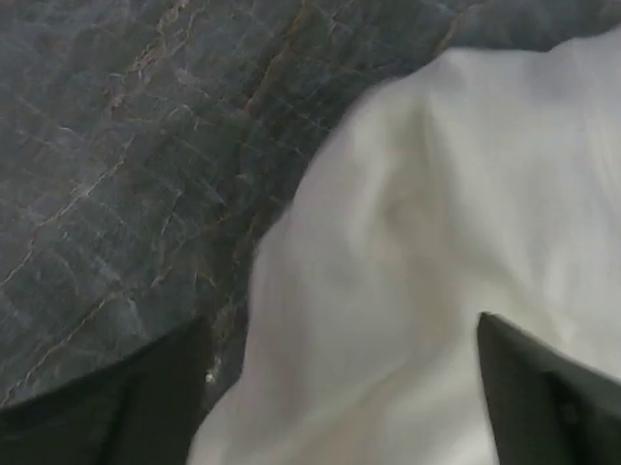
how far is the spot at (413, 40) from the spot at (71, 116) in real life
(in centimetres)
I'd say 12.8 cm.
Estimate how far from the lens the spot at (342, 95) is. (in centimetres)
I'd say 19.9 cm.
depth from camera for the spot at (514, 260)
(in centimetres)
I'd estimate 18.1 cm.
Check whether the distance from the camera to the spot at (380, 123) is below 40 cm. Write 1 for yes and 0 for no.
1
